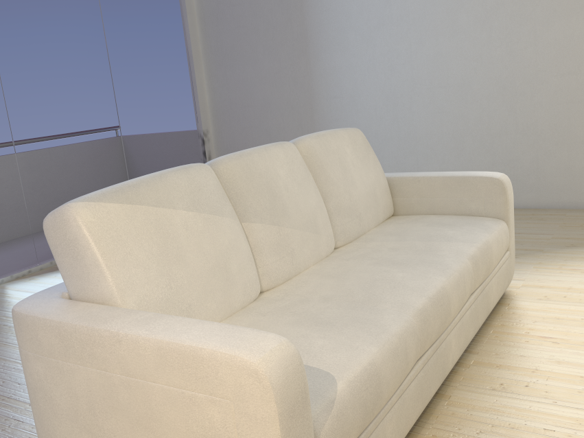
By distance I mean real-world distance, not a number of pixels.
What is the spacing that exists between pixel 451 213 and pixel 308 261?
100cm

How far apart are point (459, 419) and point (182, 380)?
1022mm

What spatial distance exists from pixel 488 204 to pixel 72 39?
3316mm

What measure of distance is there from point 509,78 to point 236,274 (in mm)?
3248

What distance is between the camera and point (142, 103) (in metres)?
5.18

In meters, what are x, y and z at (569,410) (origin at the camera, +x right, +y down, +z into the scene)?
(0.86, 0.60, 1.91)

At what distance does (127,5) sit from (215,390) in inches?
176

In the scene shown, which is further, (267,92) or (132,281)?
(267,92)

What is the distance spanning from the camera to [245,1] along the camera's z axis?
541 cm

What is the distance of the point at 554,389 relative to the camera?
80.4 inches

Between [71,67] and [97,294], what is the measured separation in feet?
11.2

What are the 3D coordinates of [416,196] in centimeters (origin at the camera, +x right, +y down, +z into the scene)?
(63, -12, 309)

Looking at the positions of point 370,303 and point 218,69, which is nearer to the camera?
point 370,303

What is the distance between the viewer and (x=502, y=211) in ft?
9.50

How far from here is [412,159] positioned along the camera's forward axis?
4.96 m

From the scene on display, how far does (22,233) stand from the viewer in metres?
4.22

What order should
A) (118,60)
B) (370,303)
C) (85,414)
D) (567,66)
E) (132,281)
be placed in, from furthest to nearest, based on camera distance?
(118,60) > (567,66) > (370,303) > (132,281) > (85,414)

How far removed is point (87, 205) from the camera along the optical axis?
5.37ft

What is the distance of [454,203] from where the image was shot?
3.00 meters

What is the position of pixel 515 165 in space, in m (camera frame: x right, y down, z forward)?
(1.65, -0.39, 4.57)

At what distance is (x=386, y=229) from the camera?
9.26ft

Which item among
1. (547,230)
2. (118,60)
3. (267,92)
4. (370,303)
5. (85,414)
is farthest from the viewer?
(267,92)
